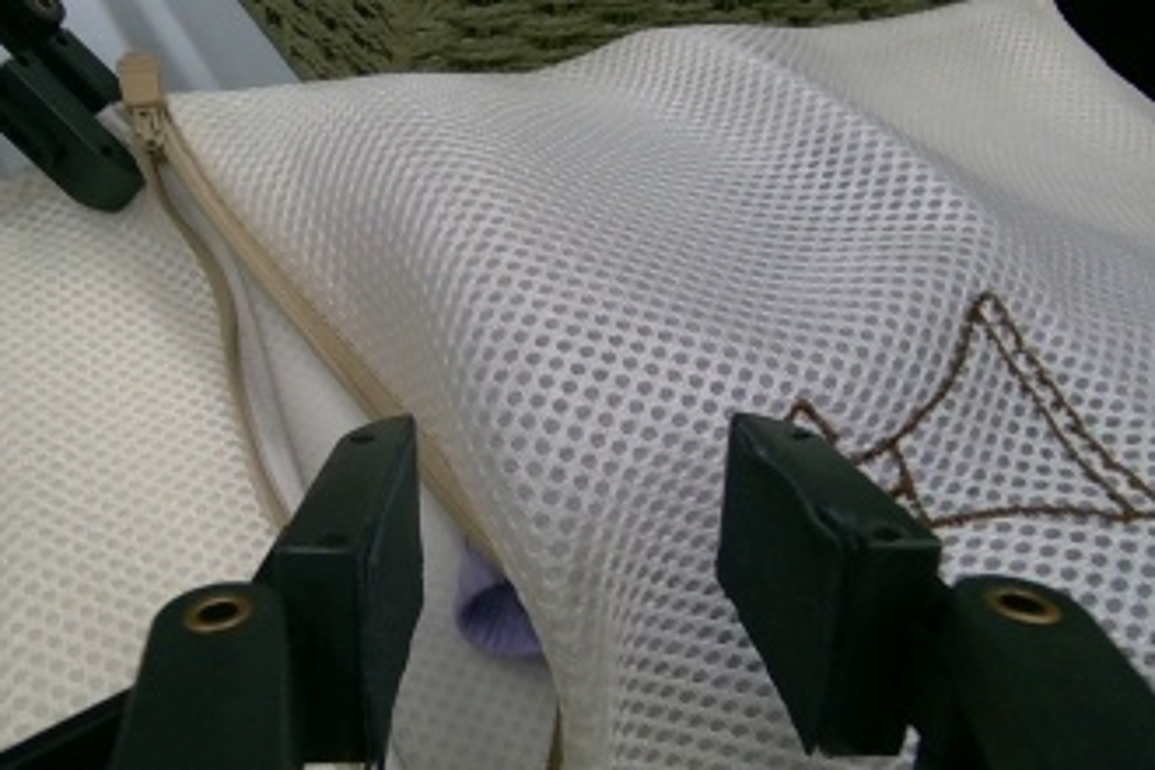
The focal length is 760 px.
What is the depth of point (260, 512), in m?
0.180
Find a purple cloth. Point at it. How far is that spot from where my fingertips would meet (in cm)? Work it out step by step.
Where the fingertips would meet: pixel (569, 463), depth ≈ 11.2 cm
Purple cloth: pixel (491, 621), depth ≈ 17.0 cm
Ahead = object depth - fingertip depth = 17.0 - 11.2 = 5.8 cm
Right of the fingertips ≈ -1.3 cm
Down from the fingertips ≈ 3.9 cm
Distance = √(ahead² + right² + down²) = √(5.8² + (-1.3)² + 3.9²) = 7.1 cm
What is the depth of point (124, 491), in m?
0.179
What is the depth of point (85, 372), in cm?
19.8
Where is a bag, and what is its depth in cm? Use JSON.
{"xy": [873, 232], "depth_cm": 18.6}
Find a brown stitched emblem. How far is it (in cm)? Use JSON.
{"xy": [1086, 484], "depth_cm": 15.4}
